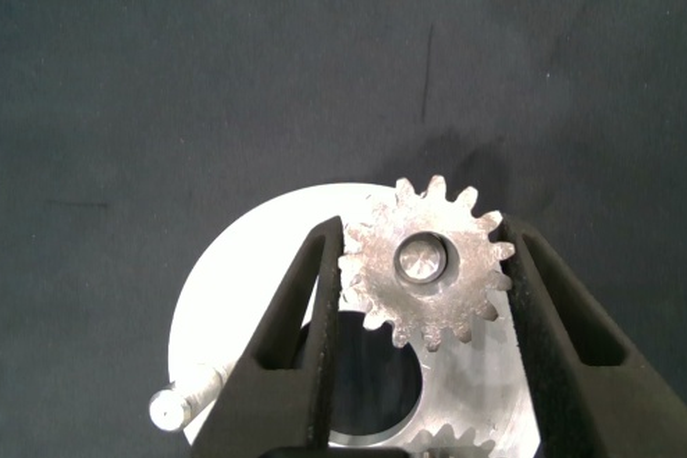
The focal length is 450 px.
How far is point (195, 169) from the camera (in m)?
0.161
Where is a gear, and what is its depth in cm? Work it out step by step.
Position in the image: (419, 262)
Endpoints: (366, 316), (489, 212)
Apparent size = sqrt((489 - 366)^2 + (316 - 212)^2) = 161 px
Physical size ≈ 3.8 cm
Distance = focal length * physical size / apparent size = 450 * 3.8 / 161 = 10.6 cm
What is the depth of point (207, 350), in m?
0.163
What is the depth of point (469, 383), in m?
0.154
